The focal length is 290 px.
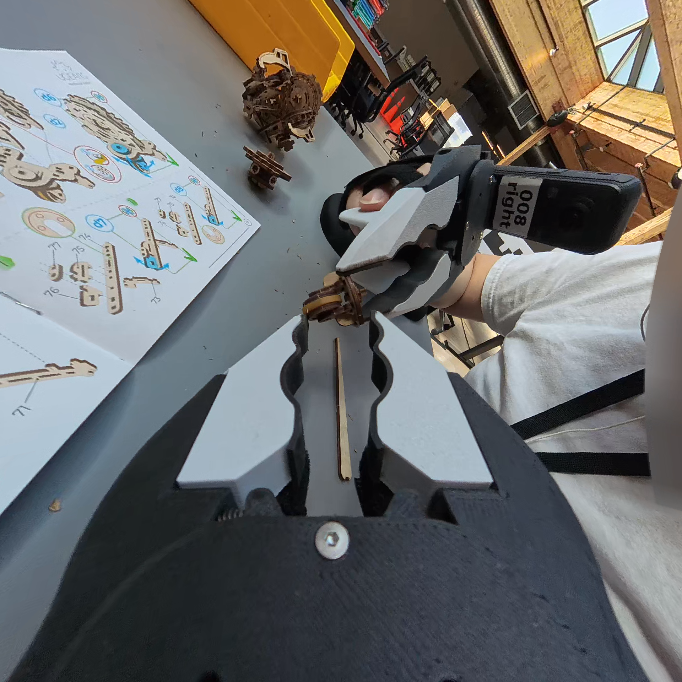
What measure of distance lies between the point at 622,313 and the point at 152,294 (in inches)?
13.80

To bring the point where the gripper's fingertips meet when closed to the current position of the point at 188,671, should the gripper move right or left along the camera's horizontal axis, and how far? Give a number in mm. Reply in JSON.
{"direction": "left", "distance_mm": 19}

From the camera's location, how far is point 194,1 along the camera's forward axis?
340 mm

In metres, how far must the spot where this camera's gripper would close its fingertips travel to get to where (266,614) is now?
0.12

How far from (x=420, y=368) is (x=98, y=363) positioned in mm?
120

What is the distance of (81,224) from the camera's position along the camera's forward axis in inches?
5.01

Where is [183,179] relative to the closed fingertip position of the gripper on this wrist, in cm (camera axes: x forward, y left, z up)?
(4.1, 10.7, 9.5)

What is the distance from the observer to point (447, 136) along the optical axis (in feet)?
11.12

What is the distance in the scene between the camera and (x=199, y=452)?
0.229 ft

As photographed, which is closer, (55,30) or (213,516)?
(213,516)

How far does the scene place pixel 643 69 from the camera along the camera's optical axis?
452.8cm

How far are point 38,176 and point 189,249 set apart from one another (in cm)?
6.3

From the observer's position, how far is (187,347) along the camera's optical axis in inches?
5.61

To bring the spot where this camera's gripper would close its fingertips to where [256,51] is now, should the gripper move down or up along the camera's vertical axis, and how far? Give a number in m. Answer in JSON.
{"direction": "up", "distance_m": 0.354}

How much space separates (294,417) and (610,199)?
0.22 metres

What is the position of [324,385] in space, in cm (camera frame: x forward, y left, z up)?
(20.0, 1.1, -3.1)

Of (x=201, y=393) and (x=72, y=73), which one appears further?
(x=72, y=73)

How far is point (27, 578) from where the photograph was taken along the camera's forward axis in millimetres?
79

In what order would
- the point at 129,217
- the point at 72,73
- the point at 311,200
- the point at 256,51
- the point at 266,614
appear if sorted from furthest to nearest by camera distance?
the point at 256,51
the point at 311,200
the point at 72,73
the point at 129,217
the point at 266,614

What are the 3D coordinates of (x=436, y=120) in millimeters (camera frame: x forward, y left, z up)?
(3431, -1139, 2643)

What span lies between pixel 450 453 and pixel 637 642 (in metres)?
0.21

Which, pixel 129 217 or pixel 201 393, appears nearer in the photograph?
pixel 201 393

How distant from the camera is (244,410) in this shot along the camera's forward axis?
0.265ft

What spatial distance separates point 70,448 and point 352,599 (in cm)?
10.7

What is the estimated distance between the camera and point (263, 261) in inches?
8.47

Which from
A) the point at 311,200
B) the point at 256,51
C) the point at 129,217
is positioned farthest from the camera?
the point at 256,51

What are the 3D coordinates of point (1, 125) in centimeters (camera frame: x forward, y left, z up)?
(12.5, 14.8, 9.4)
